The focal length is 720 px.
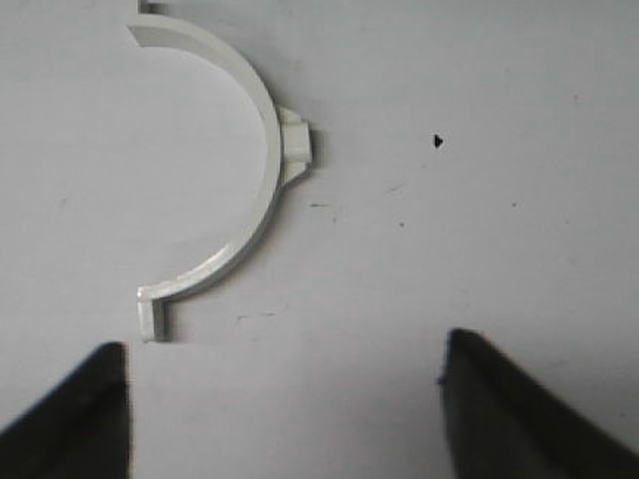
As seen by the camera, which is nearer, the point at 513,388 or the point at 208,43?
the point at 513,388

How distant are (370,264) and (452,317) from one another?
0.128ft

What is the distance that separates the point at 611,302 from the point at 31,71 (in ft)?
0.873

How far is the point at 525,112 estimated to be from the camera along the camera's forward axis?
0.312m

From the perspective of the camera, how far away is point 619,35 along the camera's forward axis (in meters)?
0.317

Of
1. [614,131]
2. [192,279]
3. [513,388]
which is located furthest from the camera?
[614,131]

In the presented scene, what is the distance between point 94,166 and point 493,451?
24.9cm

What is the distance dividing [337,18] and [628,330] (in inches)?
7.00

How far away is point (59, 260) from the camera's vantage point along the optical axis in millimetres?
303

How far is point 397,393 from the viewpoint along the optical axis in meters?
0.294

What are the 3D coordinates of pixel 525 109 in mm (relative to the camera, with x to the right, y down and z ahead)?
(88, -56, 312)

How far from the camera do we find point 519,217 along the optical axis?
304 millimetres

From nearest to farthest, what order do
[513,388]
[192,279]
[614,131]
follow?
[513,388] < [192,279] < [614,131]

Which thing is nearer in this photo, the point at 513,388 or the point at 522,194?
the point at 513,388

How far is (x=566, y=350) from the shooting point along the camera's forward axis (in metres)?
0.296

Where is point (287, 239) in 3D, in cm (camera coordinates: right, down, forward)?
(-1.3, 0.0, 30.4)

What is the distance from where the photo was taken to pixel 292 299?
0.300 m

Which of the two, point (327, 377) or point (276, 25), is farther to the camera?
point (276, 25)

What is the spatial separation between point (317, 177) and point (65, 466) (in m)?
0.230

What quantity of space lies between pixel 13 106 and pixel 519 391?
0.282 meters

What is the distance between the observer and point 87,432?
9.5cm

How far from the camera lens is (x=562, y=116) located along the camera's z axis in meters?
0.311

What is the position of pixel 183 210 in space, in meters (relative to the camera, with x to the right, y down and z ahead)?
(-0.058, -0.013, 0.307)
